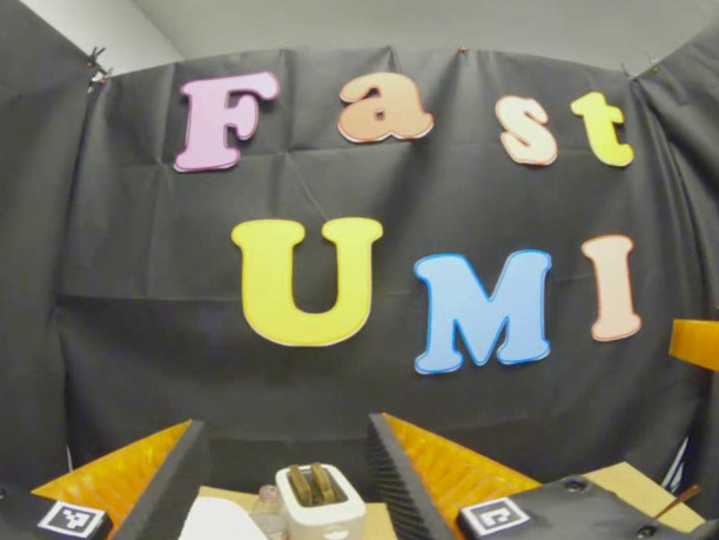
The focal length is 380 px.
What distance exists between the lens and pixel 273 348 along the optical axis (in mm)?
882

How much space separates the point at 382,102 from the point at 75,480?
109.5 centimetres

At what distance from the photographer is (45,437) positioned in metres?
0.65

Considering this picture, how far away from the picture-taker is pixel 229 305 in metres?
0.88

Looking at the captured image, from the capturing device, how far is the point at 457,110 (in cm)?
95.8

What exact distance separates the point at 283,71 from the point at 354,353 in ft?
3.15

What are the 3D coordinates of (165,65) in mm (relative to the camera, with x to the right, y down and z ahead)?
(-643, -819, 997)

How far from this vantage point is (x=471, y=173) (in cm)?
93.2

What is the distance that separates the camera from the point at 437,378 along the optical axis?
89.4 cm

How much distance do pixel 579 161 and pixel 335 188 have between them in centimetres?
72.6

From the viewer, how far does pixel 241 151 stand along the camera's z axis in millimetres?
955

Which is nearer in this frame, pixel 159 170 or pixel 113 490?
pixel 113 490

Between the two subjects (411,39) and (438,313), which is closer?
(438,313)

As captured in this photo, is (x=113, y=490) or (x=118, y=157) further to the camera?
(x=118, y=157)

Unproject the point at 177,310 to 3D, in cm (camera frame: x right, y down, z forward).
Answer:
(-45.6, 12.1, 86.7)

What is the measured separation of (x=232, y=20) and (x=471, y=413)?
3.20 m

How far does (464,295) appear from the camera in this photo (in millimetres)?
905

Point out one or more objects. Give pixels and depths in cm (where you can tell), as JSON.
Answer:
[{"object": "white toaster", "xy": [321, 512], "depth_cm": 54.1}, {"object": "small bottle", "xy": [271, 519], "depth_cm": 52.6}, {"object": "thin brown stick", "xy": [678, 500]}]
